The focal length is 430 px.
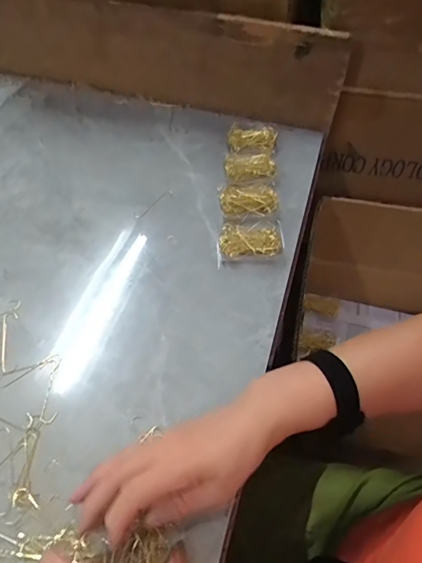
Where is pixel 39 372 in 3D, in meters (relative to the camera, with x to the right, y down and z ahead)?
(-0.168, 0.089, 0.420)

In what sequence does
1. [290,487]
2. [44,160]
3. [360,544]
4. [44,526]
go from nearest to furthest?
1. [44,526]
2. [360,544]
3. [290,487]
4. [44,160]

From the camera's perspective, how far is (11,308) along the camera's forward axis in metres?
0.47

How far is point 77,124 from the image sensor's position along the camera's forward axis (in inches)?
26.95

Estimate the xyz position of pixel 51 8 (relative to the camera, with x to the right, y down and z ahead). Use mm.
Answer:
(-245, -419, 657)

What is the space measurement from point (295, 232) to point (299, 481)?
1.046ft

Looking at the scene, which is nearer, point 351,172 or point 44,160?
point 44,160

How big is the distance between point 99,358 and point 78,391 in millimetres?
37

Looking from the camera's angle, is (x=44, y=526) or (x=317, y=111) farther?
(x=317, y=111)

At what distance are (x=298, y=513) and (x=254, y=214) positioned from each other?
1.240 feet

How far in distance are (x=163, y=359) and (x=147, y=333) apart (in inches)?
1.38

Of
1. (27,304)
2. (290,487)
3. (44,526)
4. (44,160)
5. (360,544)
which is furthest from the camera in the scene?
(44,160)

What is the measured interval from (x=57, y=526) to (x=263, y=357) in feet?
0.76

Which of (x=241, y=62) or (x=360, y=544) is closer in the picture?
(x=360, y=544)

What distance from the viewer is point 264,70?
65.4 centimetres

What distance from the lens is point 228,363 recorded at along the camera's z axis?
0.43 metres

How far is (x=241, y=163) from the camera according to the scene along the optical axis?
0.60m

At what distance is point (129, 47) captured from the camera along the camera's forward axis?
0.64m

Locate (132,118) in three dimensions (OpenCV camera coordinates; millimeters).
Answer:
(-127, -264, 693)

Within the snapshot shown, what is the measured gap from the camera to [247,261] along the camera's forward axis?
1.657 ft

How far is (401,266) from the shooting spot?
82.3 centimetres

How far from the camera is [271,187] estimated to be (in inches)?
22.20

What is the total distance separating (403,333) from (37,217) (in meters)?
0.45
